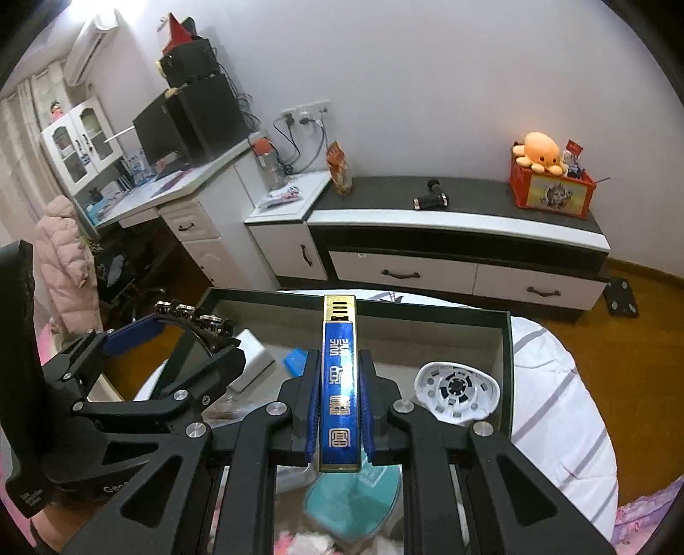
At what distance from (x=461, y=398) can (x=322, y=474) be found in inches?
3.98

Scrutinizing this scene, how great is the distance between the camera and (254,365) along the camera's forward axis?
0.226m

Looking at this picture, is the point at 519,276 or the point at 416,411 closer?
the point at 416,411

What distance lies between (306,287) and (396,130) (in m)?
0.853

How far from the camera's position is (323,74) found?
79.4 centimetres

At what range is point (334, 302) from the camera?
12.3cm

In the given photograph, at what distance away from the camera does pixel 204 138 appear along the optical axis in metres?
0.838

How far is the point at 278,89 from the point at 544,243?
121.6cm

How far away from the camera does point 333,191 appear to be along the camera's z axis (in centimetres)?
109.1

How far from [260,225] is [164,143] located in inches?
33.50

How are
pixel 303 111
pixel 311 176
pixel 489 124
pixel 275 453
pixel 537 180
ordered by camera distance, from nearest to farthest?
1. pixel 275 453
2. pixel 537 180
3. pixel 489 124
4. pixel 303 111
5. pixel 311 176

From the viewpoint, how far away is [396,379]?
7.96 inches

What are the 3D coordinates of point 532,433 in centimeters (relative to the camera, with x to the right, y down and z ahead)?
(14.8, 10.7, 13.8)

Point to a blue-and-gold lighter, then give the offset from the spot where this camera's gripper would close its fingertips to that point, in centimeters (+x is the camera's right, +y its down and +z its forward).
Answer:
(340, 375), offset (0.0, -0.3, -2.6)

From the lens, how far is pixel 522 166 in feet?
2.156

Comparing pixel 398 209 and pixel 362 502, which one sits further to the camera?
pixel 398 209

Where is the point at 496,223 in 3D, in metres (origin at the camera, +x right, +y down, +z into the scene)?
(0.527, -0.230, 0.735)
